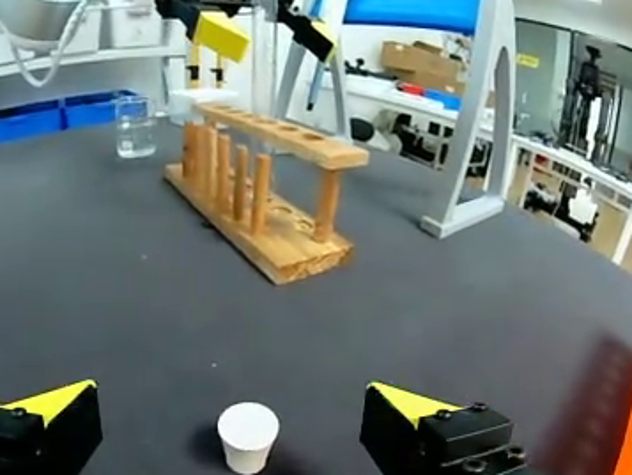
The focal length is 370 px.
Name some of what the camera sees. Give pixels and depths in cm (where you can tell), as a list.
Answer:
- small white stopper (248, 436): 11.4 cm
- glass beaker (133, 128)

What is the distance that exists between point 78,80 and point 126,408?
7.903ft

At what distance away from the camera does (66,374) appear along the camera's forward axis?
14.4cm

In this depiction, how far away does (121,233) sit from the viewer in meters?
0.279

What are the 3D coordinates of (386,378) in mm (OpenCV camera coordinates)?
(39, 71, 182)

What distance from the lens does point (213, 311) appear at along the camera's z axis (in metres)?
0.211

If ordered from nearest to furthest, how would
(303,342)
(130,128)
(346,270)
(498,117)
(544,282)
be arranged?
(303,342) < (346,270) < (544,282) < (498,117) < (130,128)

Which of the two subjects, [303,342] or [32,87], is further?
[32,87]

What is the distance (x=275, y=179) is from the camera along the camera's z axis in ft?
1.440

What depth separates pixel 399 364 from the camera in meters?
0.193

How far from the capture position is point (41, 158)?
45.0cm

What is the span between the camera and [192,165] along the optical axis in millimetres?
357

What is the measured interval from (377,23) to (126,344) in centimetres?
44.5

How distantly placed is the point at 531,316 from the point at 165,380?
255 mm

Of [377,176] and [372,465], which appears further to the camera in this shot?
[377,176]

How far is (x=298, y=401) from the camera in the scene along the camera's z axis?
0.533 feet

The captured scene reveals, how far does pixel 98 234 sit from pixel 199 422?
0.202 metres

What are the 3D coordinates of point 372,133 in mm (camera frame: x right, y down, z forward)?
(348, -602, 2128)
